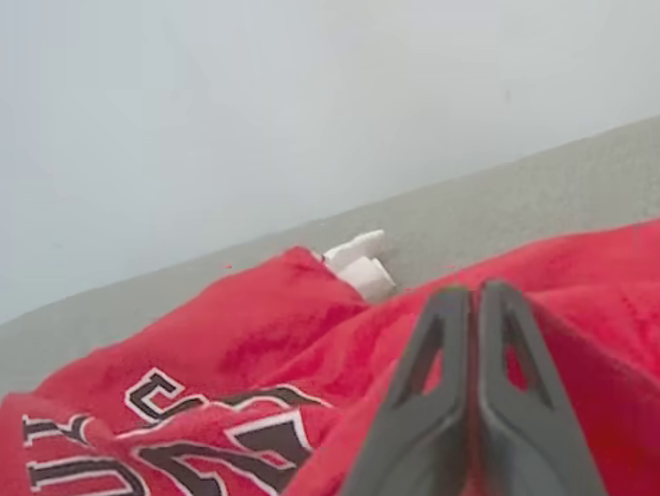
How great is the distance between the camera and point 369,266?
0.335 m

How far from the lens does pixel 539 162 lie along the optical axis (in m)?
0.420

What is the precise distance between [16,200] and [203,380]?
0.629 meters

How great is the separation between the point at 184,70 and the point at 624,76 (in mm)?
404

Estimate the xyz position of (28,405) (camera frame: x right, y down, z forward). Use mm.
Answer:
(-133, 72, 345)

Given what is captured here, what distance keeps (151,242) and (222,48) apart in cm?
25.9

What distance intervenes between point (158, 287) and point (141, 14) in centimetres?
27.2

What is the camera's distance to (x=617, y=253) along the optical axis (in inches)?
9.73

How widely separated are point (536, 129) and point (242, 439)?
42.6 cm

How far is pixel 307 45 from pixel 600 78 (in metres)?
0.258

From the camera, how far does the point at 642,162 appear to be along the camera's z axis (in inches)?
13.43

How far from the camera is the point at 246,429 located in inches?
10.10

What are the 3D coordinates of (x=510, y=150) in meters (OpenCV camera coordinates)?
(0.160, -0.089, 0.602)

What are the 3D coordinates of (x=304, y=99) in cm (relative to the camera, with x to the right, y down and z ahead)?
(-2.0, -13.6, 66.2)

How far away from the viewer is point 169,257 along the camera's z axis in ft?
2.726

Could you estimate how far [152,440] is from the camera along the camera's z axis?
285mm

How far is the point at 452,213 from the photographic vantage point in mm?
407

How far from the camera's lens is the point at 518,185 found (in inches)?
15.78
